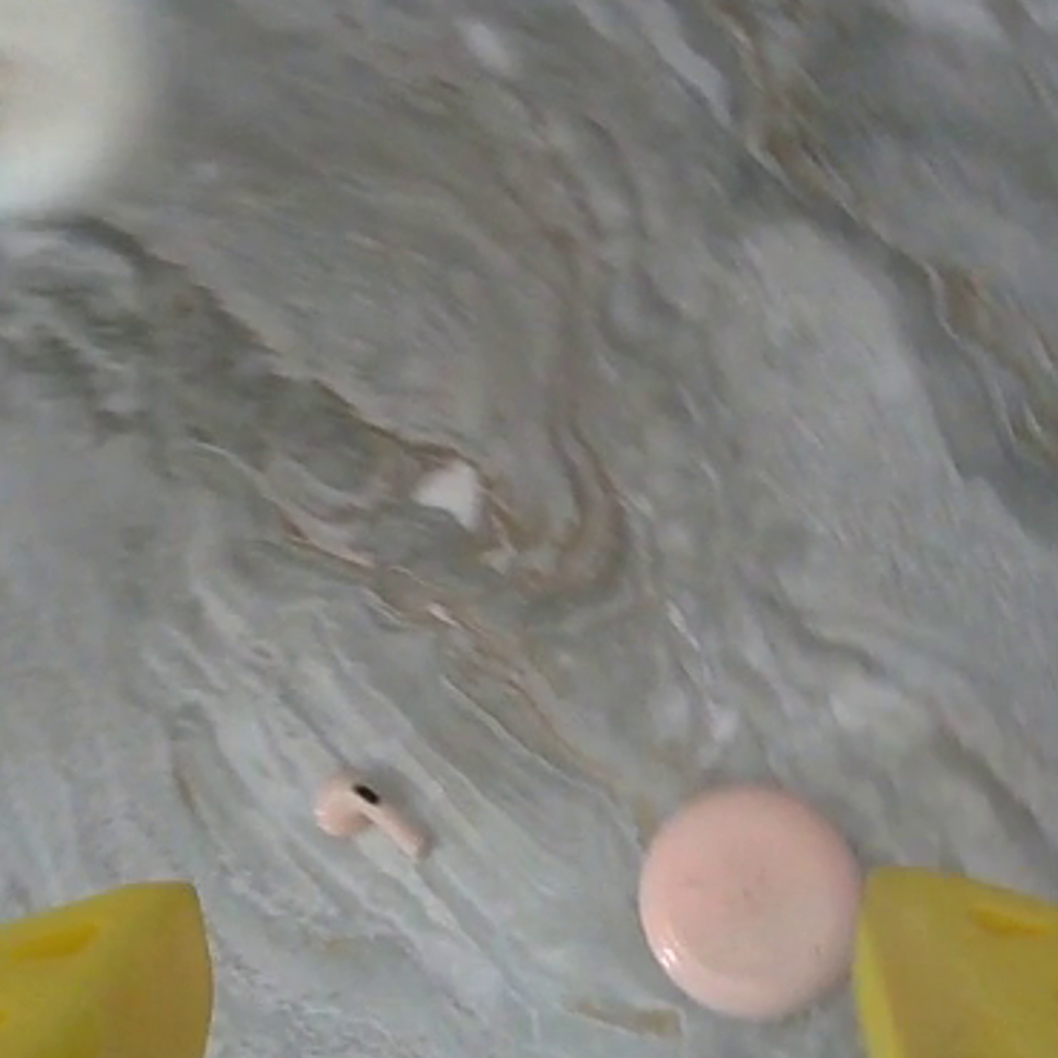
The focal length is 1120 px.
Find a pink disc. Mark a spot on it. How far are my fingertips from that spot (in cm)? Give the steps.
Where the fingertips would meet: pixel (531, 930), depth ≈ 9.3 cm
Pink disc: pixel (747, 899), depth ≈ 24.1 cm
Ahead = object depth − fingertip depth = 24.1 − 9.3 = 14.8 cm
Right of the fingertips ≈ 4.8 cm
Down from the fingertips ≈ 4.9 cm
Distance = √(ahead² + right² + down²) = √(14.8² + 4.8² + 4.9²) = 16.3 cm
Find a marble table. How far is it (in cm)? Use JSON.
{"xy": [973, 250], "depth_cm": 31.4}
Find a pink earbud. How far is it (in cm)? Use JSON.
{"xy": [367, 813], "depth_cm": 28.4}
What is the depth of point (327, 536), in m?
0.34
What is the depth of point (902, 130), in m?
0.34
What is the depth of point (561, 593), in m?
0.31
